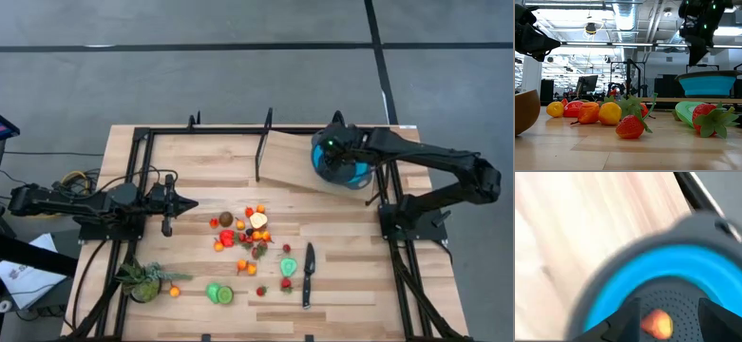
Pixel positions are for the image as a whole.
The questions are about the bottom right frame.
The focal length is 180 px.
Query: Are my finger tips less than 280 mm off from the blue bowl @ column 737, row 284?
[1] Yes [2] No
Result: [1] Yes
